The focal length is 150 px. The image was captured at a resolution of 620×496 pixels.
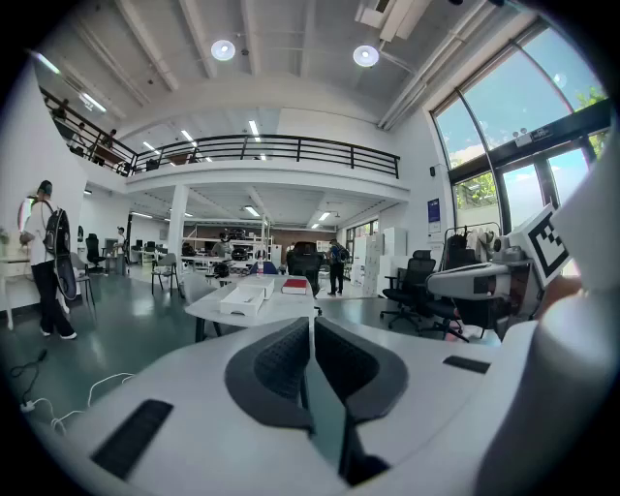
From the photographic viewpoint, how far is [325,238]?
6109 millimetres

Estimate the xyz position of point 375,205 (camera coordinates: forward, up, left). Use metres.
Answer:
(4.452, 1.375, -2.145)

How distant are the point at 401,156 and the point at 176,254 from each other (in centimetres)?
599.6

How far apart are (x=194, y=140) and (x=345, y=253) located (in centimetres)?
517.8

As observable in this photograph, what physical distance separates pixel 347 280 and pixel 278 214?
3937 millimetres

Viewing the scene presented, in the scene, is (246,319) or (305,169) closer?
(246,319)

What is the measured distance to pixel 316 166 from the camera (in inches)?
108.86

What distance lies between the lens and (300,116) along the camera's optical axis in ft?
10.169

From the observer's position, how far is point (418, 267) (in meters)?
2.017

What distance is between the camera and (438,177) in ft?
7.181

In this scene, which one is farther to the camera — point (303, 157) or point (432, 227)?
point (303, 157)

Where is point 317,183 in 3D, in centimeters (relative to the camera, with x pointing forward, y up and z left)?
(284.5, 131.7, -15.4)

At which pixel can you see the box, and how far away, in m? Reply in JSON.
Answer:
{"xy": [242, 298], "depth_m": 0.784}

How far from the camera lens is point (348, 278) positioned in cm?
618.3

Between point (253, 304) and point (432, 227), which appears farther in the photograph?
point (432, 227)

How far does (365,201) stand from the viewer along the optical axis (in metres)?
4.212

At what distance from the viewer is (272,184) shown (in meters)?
2.842

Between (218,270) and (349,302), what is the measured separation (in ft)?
9.611
